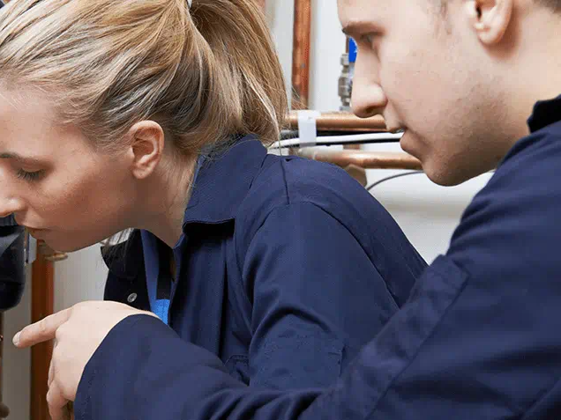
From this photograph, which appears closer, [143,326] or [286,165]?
[143,326]

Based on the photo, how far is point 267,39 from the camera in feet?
3.78

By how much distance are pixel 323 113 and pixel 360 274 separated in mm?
1071

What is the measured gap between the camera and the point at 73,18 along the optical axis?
0.99 m

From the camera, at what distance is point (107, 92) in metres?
0.99

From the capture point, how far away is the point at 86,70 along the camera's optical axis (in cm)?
99

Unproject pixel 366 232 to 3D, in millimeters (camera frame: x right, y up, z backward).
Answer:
(81, -21, -896)

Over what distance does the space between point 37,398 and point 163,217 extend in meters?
1.01

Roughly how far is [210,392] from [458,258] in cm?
17

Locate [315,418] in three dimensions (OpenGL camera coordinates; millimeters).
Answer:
(17, -105, -471)

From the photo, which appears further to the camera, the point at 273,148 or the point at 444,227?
the point at 444,227

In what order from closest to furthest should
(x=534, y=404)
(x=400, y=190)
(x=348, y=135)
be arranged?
(x=534, y=404), (x=348, y=135), (x=400, y=190)

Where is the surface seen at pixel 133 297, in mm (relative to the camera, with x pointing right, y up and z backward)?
(-179, -107, -1133)

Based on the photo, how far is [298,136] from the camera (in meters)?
1.76

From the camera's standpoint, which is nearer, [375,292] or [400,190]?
[375,292]

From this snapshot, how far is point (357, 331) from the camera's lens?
815 millimetres

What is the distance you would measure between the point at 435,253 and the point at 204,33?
1201 millimetres

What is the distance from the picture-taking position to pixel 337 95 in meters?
2.25

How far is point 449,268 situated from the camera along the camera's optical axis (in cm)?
44

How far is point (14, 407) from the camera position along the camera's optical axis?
1987mm

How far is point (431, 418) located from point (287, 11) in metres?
1.93

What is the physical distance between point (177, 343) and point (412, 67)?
23 centimetres

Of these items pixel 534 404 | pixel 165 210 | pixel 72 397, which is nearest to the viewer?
pixel 534 404
